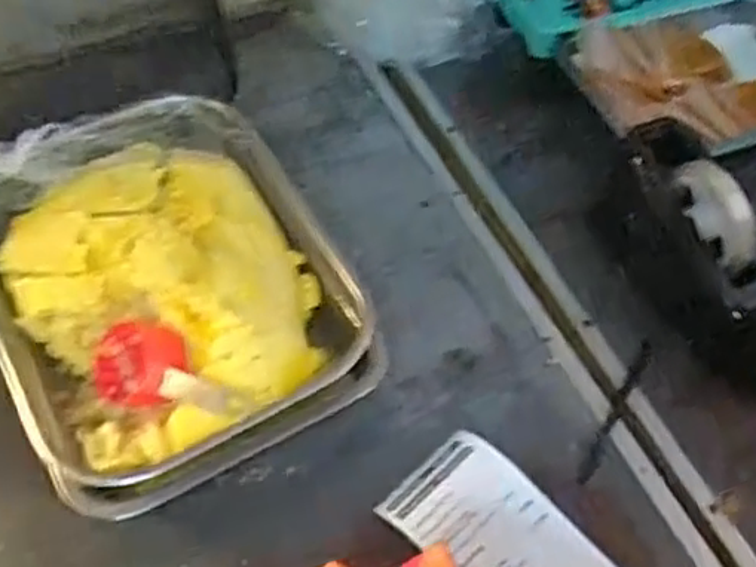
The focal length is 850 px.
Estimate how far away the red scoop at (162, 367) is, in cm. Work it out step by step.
Edge pixels: (93, 383), (230, 393)
Actual size ≈ 8.8 cm
Size in the image = √((230 − 93)² + (393 − 383)²) = 137 px
Distance = focal length × actual size / size in the image = 850 × 8.8 / 137 = 54.6 cm
